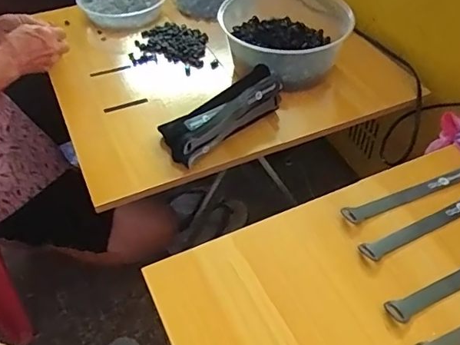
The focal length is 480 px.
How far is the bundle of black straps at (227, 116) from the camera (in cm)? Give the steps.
Endpoints: (168, 150), (279, 81)
Real size: about 20.4 cm
Size in pixels = sqrt((279 - 168)^2 + (150 - 81)^2) = 131 px
Depth = focal length * real size / size in pixels = 480 * 20.4 / 131 = 74.7 cm
